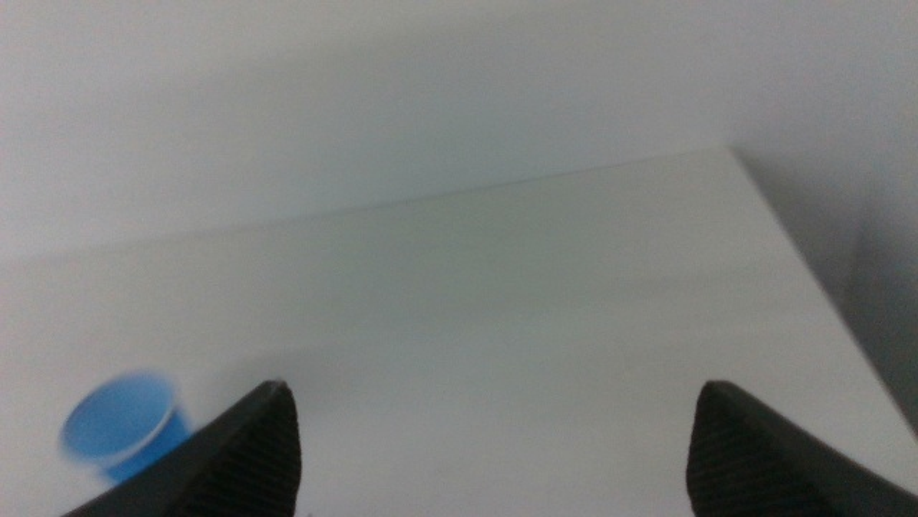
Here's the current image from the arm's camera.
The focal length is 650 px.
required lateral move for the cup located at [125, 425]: Left
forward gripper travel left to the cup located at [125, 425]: 0.246 m
